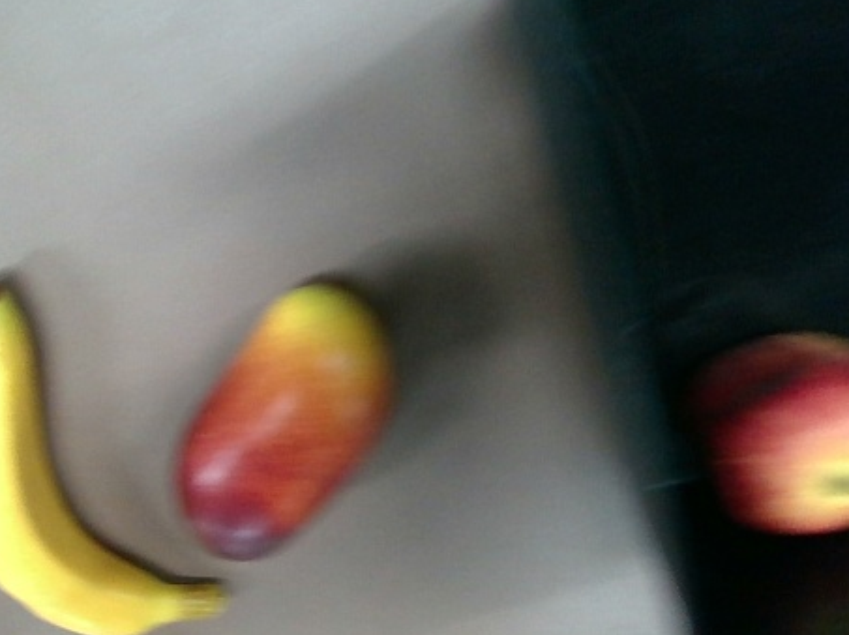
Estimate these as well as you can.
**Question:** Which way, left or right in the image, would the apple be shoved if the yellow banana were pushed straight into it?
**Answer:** right

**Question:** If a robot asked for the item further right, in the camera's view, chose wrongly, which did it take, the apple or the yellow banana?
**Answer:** the yellow banana

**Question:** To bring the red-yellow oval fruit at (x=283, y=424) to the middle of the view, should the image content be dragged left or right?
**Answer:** right

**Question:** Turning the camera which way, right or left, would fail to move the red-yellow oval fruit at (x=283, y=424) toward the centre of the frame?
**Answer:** right

